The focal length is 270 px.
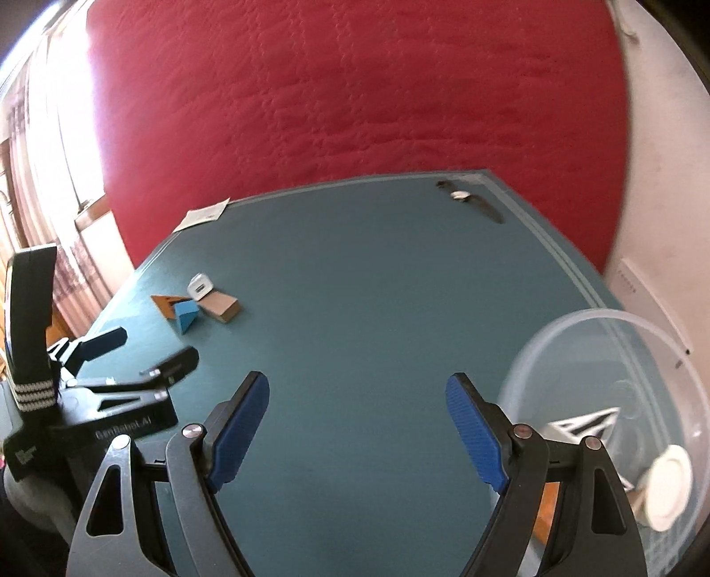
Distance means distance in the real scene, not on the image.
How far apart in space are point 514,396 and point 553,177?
2.214 feet

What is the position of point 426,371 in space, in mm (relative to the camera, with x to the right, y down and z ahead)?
(53, 53, 196)

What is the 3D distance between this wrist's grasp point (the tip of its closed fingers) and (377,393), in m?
0.068

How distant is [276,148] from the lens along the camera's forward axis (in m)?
0.558

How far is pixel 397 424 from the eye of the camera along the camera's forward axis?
0.168 meters

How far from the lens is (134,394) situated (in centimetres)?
10.4

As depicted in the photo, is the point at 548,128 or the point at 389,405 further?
the point at 548,128

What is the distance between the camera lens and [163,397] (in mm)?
107

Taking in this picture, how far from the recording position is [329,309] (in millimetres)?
265

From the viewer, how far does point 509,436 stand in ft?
0.217

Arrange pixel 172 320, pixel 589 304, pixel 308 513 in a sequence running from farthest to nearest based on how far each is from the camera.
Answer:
pixel 172 320, pixel 589 304, pixel 308 513

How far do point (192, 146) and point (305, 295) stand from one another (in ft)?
2.013

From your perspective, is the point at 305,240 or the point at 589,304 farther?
the point at 305,240

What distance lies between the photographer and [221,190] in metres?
0.627

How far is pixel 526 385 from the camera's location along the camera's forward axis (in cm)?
13.7

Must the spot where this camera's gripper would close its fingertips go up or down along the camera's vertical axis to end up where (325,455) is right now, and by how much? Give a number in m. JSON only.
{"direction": "down", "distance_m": 0.064}

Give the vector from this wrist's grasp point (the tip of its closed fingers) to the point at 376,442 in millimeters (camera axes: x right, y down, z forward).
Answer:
(12, 55, 31)

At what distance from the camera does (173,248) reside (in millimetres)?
476

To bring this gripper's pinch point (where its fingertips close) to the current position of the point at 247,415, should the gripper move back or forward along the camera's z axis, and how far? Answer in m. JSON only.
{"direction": "back", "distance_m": 0.043}

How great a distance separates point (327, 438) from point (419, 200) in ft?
1.299

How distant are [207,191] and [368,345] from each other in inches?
26.36

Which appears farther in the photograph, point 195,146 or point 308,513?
point 195,146

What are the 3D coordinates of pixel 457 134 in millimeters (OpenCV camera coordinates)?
(229, -372, 502)

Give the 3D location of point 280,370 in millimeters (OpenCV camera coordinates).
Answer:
(-62, 58, 216)

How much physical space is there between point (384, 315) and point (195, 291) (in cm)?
22.0

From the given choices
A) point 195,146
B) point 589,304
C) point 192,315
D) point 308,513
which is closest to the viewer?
point 308,513

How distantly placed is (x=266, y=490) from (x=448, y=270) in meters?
0.264
